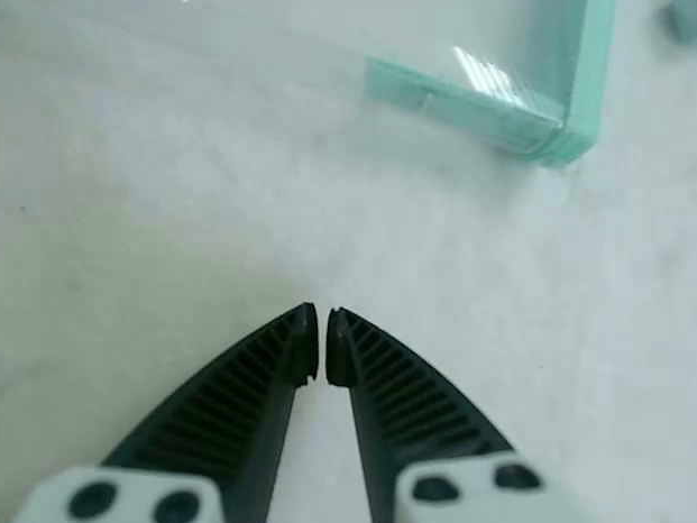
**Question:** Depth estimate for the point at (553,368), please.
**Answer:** 0.191 m

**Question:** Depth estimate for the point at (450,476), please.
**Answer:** 0.080 m

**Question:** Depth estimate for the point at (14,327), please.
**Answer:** 0.161 m

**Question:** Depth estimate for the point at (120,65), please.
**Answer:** 0.176 m

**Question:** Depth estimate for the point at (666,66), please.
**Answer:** 0.216 m

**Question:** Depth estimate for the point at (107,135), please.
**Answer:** 0.173 m

